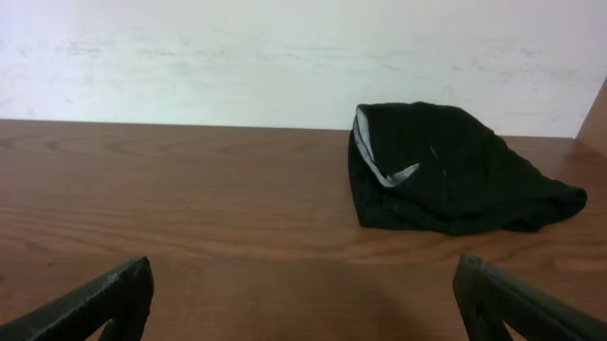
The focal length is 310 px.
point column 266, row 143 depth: 56 cm
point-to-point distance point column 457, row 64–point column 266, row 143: 37 cm
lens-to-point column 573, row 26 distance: 52 cm
